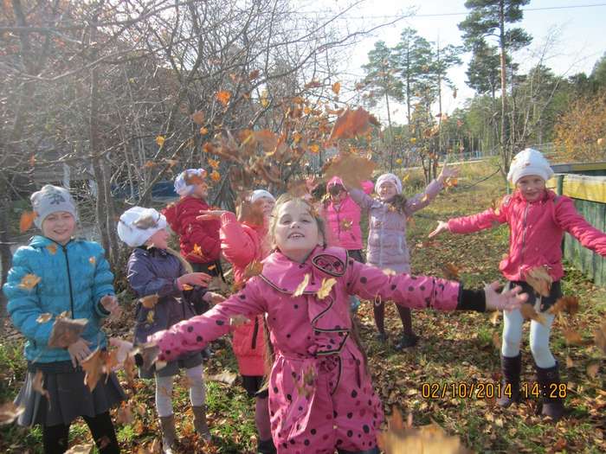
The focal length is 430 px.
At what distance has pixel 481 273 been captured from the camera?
6215 millimetres

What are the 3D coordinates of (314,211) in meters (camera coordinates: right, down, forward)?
(0.06, -0.08, 2.17)

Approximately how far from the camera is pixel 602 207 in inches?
199

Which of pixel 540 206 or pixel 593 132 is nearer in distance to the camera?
pixel 540 206

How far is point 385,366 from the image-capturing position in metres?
3.90

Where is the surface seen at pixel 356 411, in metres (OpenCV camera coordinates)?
(0.23, 0.79, 1.85)

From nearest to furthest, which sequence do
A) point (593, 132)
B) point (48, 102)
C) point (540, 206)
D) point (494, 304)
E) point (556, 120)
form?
point (494, 304)
point (540, 206)
point (48, 102)
point (593, 132)
point (556, 120)

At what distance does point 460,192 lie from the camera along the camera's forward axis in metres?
16.7

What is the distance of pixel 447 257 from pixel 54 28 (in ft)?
21.7

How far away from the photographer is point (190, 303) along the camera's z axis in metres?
3.13

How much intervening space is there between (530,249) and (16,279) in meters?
3.07

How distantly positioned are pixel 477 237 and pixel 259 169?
6.91 meters

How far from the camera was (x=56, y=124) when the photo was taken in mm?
5816

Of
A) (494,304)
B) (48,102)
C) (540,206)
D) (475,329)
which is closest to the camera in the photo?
(494,304)

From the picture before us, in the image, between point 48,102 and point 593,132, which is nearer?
point 48,102

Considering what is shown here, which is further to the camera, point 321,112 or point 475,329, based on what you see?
point 321,112

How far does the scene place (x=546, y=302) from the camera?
2.82 meters

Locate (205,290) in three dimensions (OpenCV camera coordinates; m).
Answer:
(-0.71, 0.46, 3.18)

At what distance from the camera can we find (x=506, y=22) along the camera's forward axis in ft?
69.2

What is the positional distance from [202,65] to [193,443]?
5994 mm

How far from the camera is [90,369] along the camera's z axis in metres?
2.01

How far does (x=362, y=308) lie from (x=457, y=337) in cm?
149

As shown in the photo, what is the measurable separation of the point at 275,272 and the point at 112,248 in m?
5.60
